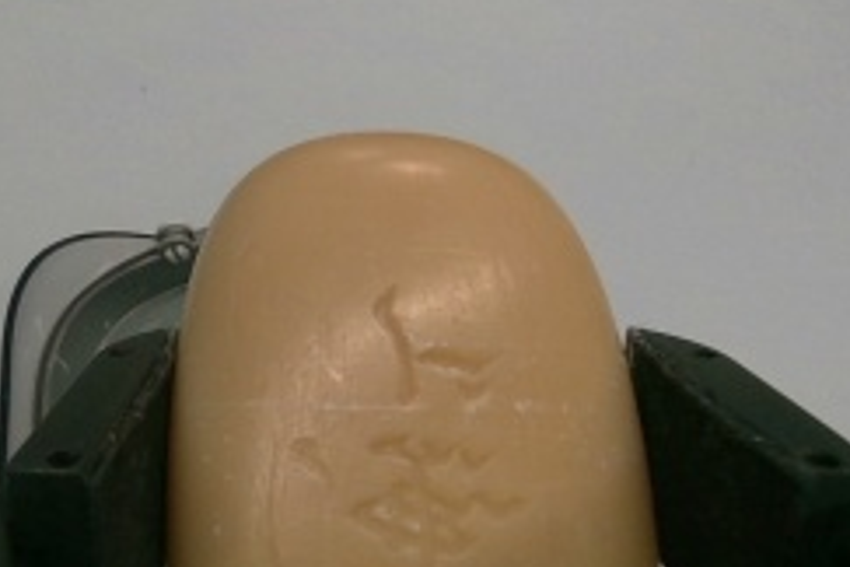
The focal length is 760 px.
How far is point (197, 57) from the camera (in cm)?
31.0
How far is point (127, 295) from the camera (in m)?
0.20
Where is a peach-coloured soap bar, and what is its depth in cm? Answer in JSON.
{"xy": [411, 544], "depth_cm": 7.4}
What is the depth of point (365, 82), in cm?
30.5
